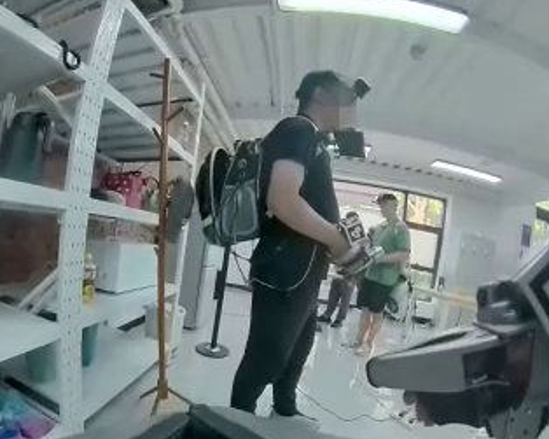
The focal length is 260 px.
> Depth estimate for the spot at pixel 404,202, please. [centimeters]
568.0 centimeters
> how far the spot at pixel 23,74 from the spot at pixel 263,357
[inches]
51.8 inches
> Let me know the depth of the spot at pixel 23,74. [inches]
22.4 inches
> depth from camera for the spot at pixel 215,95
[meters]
2.773 meters
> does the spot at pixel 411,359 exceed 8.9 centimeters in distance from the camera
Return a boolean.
true
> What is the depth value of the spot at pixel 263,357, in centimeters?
95.7 centimeters
